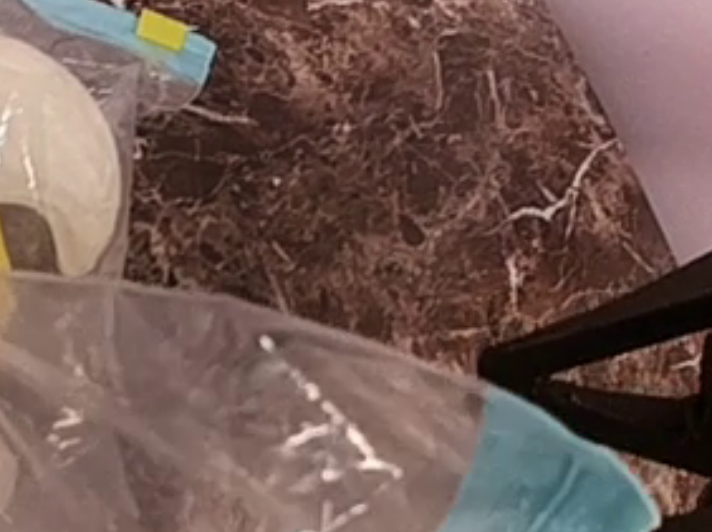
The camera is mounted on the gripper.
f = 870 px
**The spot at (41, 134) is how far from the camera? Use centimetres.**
about 17.6 centimetres

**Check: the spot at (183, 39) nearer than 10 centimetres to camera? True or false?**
false

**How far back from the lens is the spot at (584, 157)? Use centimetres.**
about 56.5 centimetres

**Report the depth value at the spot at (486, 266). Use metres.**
about 0.435 metres

